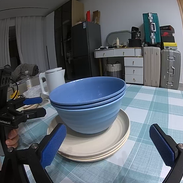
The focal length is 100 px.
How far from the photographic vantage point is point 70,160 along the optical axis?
0.190 metres

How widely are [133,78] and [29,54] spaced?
3073 millimetres

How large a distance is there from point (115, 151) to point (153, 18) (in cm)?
212.6

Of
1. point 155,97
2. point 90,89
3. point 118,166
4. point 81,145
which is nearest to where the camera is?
point 118,166

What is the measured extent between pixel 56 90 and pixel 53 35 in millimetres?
3268

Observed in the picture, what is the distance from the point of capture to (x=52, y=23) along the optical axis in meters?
2.585

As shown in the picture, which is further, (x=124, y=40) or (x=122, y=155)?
(x=124, y=40)

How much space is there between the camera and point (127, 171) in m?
0.142

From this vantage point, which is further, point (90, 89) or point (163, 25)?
point (163, 25)

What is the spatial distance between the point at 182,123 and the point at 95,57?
2233 mm

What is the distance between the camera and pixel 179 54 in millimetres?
1169

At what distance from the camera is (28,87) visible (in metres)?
0.986

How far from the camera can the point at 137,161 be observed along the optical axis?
0.516 ft

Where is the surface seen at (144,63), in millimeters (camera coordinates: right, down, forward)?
(968, -537, 1661)

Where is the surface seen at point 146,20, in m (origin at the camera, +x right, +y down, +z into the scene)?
(0.949, -1.369, 1.336)

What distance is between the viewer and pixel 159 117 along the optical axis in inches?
10.82

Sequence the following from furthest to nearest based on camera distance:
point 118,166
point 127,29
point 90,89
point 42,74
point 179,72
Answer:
1. point 127,29
2. point 179,72
3. point 42,74
4. point 90,89
5. point 118,166

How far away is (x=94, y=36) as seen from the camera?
2281 millimetres

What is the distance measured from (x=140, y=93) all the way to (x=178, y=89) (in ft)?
6.242

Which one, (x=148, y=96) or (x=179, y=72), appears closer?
(x=148, y=96)

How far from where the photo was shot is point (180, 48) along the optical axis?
146.3 centimetres

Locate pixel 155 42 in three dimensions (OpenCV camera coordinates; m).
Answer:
(1.126, -0.937, 1.434)

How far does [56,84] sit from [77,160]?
0.670 meters
